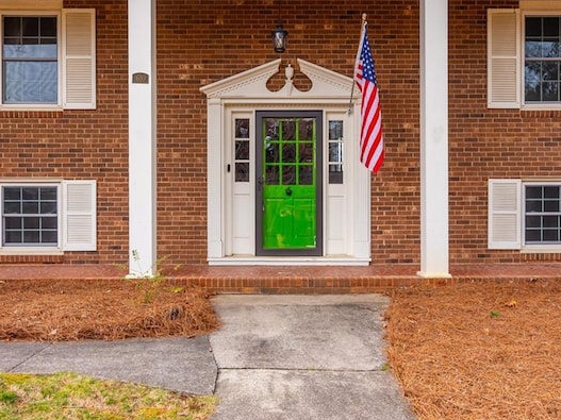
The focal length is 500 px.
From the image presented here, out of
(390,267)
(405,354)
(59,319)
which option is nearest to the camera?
(405,354)

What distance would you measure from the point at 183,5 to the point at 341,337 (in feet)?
17.4

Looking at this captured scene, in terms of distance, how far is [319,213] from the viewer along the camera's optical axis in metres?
7.38

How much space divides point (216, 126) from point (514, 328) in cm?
468

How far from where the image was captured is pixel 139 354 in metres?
3.96

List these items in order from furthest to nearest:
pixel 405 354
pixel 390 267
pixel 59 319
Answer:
pixel 390 267, pixel 59 319, pixel 405 354

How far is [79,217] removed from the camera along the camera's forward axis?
7.33 m

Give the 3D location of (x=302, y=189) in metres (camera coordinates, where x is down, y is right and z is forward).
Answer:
(-0.30, 0.33, 7.40)

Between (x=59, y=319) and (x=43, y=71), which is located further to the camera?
(x=43, y=71)

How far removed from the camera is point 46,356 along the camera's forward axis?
3.91m

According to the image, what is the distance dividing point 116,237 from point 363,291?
144 inches

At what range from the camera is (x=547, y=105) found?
284 inches

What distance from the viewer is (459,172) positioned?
7.21 meters

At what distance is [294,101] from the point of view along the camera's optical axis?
23.8ft

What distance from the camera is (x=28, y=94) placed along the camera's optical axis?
7.47 m

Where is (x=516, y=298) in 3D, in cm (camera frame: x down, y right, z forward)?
(95, 254, 538)

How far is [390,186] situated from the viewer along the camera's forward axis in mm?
7214

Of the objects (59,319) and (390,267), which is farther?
(390,267)

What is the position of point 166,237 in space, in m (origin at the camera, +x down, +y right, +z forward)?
(0.40, -1.64, 7.29)

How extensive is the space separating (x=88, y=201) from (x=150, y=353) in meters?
3.96

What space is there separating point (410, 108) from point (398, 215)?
1532 mm

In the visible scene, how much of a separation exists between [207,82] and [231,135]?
0.83m

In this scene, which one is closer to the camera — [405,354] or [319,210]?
[405,354]
